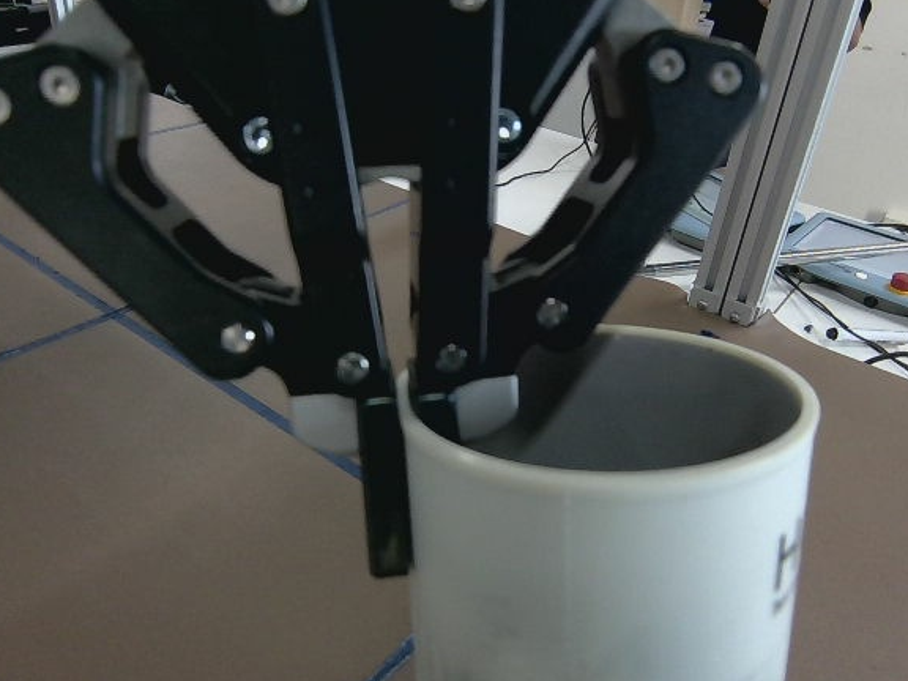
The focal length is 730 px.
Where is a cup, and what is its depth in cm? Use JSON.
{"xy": [609, 541], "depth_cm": 10.3}
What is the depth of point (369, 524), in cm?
13.4
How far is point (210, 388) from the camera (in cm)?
54.8
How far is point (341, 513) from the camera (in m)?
0.453
